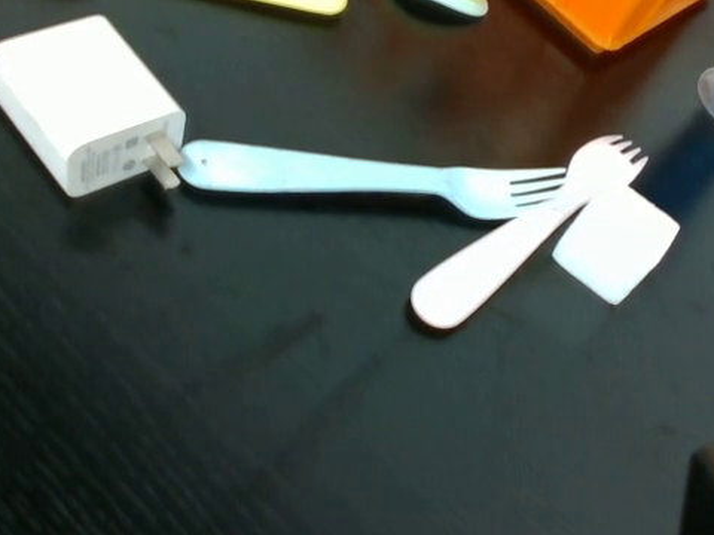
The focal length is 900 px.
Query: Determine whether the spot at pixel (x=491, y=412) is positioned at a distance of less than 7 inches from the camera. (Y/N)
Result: N
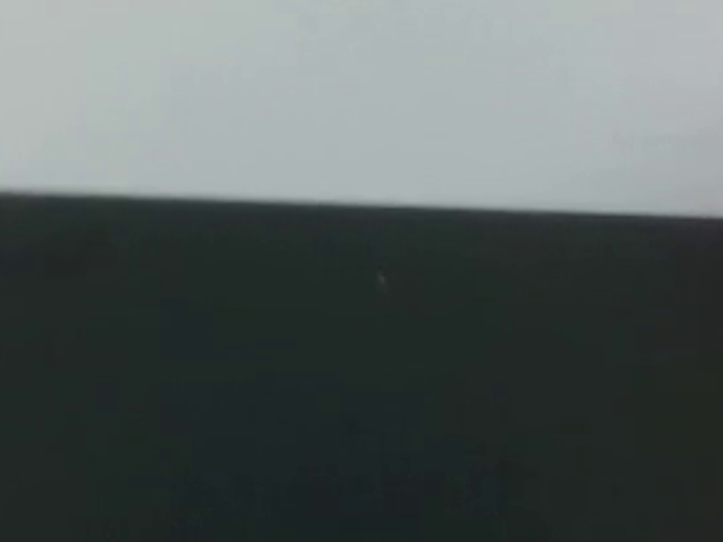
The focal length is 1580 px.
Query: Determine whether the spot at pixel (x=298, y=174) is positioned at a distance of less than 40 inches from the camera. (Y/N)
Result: Y
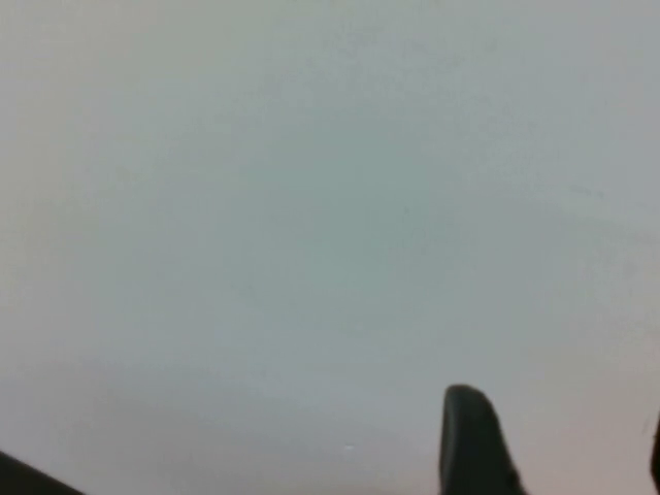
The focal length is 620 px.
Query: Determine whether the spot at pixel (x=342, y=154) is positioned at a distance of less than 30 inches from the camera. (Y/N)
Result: Y
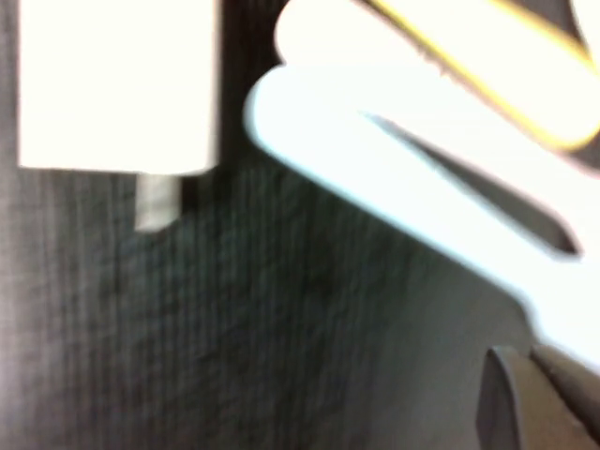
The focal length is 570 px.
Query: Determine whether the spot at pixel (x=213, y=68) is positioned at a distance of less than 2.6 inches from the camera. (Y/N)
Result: N
